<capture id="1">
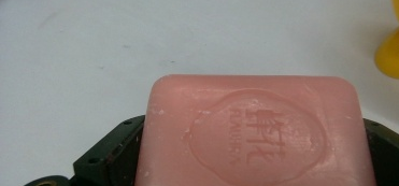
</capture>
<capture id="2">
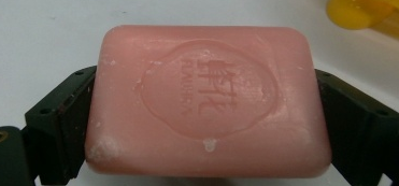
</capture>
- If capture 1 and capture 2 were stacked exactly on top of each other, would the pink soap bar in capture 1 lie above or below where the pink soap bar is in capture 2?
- Below.
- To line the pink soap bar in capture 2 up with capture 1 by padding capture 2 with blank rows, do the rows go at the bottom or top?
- Top.
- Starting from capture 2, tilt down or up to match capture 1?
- Up.
